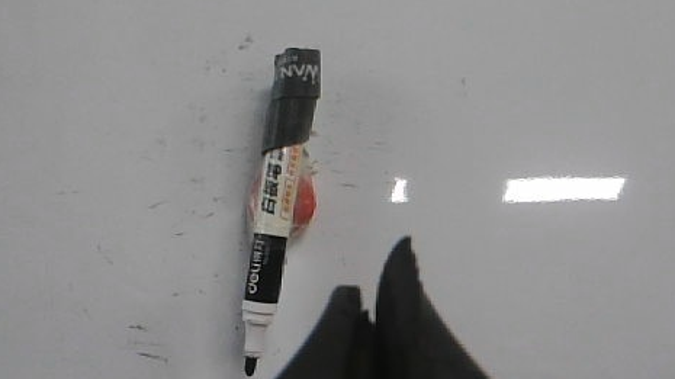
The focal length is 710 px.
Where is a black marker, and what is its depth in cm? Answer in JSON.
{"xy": [295, 92], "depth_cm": 30.0}
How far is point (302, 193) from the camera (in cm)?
31.2
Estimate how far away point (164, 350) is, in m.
0.317
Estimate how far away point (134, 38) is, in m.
0.328
